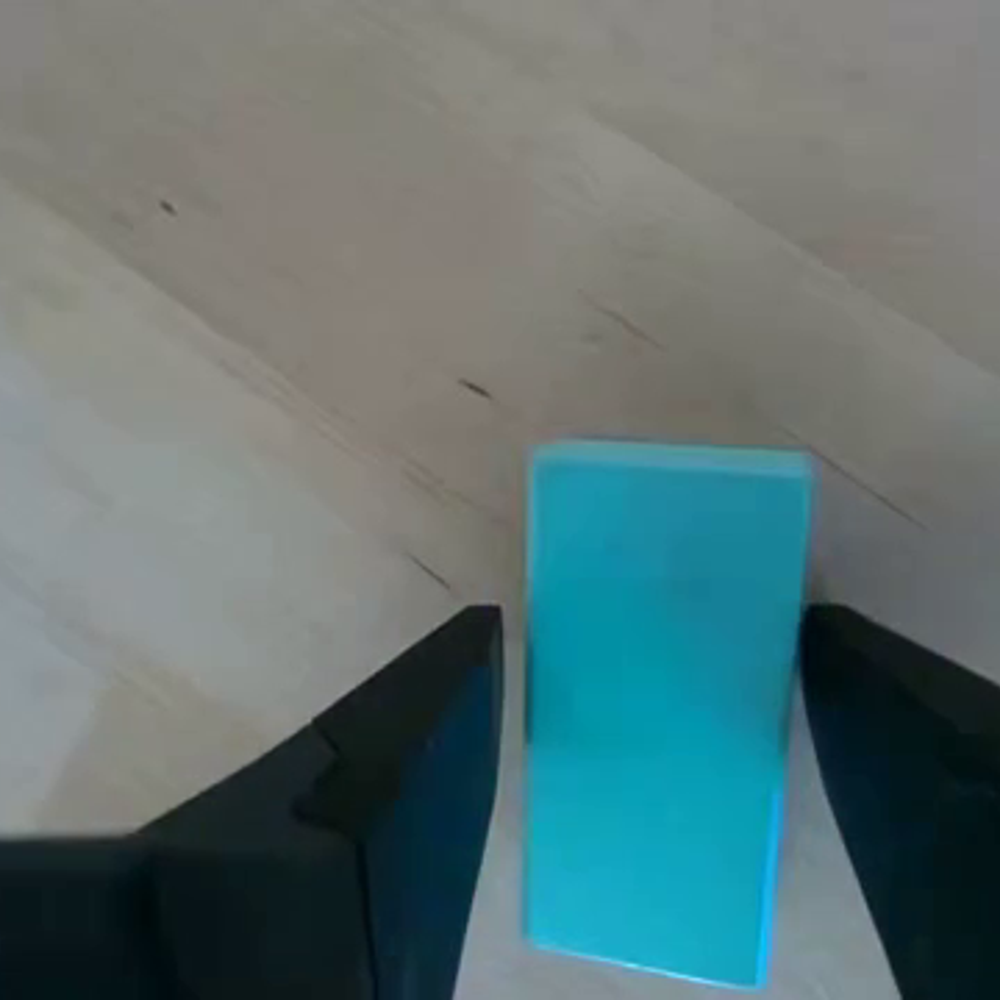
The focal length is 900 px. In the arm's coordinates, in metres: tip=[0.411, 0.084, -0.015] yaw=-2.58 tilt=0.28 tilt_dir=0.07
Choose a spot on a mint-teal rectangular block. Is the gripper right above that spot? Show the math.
Mint-teal rectangular block: pixel (656, 681)
Going straight down, the gripper lands at: (657, 647)
Offset right in the picture ≈ 0.002 m
Offset up in the picture ≈ 0.001 m
Picture right, in the arm's axes = (cos(yaw), sin(yaw)) = (cos(-2.58), sin(-2.58)) = (-0.846, -0.533)
Picture up, in the arm's axes = (-sin(yaw), cos(yaw)) = (0.533, -0.846)
Move = offset right × picture right + offset up × picture up = 0.002 × (-0.846, -0.533) + 0.001 × (0.533, -0.846) = (-0.001, -0.002) m
New position = tip + move = (0.411, 0.084) + (-0.001, -0.002) = (0.410, 0.082) m
Length of the move = √((-0.001)² + (-0.002)²) = 0.002 m
Lined up (within 0.02 m)? 0.002 < 0.02, so yes
